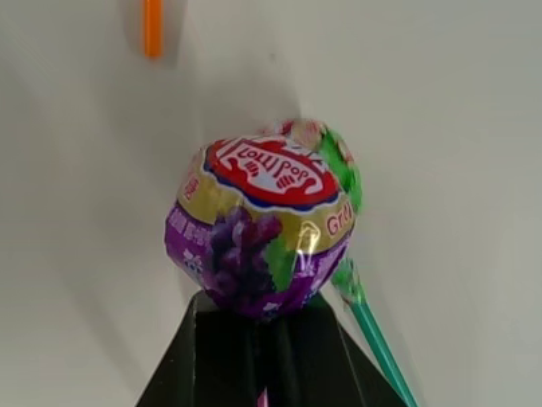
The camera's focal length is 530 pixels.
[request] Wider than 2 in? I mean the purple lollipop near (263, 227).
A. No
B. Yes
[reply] A.
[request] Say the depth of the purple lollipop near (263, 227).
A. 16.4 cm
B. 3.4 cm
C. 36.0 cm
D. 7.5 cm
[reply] D.
